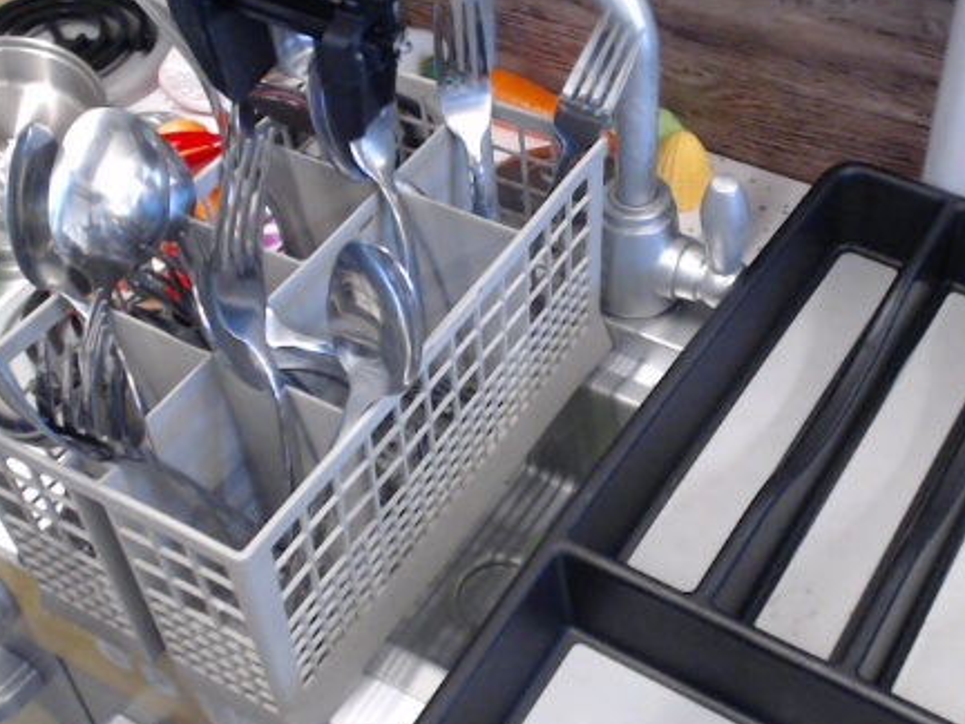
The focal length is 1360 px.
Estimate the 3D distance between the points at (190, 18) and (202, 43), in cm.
1.1
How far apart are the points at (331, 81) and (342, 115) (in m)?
0.016
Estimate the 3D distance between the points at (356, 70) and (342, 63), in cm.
0.6
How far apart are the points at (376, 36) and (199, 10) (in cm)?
6.9
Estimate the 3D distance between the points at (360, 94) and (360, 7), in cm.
3.1
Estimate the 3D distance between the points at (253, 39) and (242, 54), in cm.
0.8
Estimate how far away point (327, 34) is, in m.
0.445
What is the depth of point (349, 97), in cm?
46.2
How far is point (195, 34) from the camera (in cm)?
47.7
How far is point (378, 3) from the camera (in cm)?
43.3
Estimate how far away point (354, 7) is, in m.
0.447
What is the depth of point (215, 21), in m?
0.478
